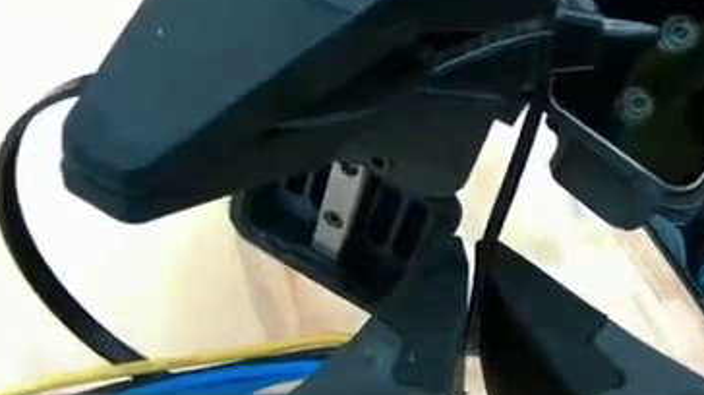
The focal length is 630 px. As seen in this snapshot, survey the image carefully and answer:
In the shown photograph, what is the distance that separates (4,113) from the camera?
0.729 feet

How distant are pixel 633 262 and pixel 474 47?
1.032 ft

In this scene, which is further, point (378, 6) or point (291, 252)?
point (291, 252)

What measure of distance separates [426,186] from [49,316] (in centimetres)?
11.8

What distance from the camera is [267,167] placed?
100 mm

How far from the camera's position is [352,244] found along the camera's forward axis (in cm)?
17.2

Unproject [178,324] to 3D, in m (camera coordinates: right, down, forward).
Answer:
(-0.054, 0.039, 0.206)

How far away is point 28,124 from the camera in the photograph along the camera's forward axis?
213mm

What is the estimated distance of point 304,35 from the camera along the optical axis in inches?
3.44

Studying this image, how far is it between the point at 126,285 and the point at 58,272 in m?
0.020

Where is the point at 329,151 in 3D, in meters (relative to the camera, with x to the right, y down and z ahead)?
(-0.004, -0.008, 0.113)

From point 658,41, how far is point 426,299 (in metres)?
0.078

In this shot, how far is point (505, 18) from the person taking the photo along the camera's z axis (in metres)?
0.105

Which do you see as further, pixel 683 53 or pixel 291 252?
pixel 291 252

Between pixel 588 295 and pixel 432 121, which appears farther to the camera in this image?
pixel 588 295

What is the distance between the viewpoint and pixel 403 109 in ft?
0.390

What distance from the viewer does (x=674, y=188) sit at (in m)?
0.124
